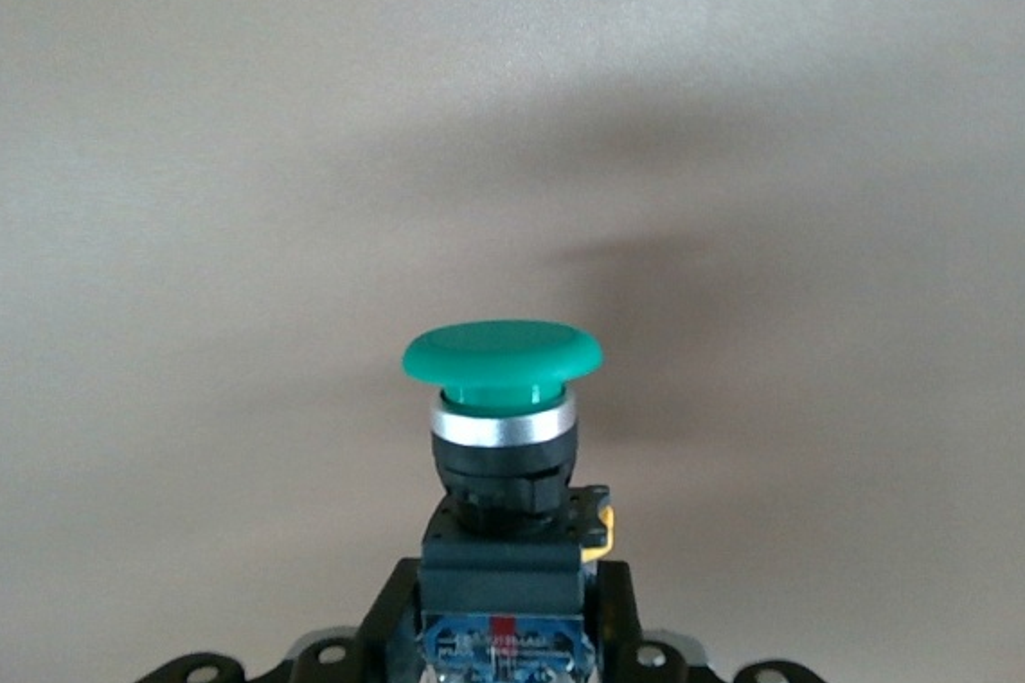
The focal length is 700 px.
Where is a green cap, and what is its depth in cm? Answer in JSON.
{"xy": [491, 365], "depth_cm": 12.6}
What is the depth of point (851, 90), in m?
0.226
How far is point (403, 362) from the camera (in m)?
0.132
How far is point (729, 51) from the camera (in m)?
0.226
